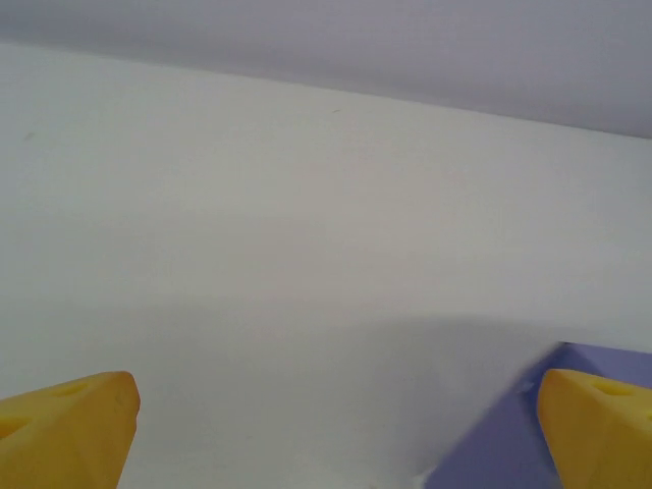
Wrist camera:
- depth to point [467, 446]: 194 mm
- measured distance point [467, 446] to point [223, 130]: 331 mm
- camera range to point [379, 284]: 318 mm
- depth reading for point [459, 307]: 324 mm
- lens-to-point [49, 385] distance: 209 mm
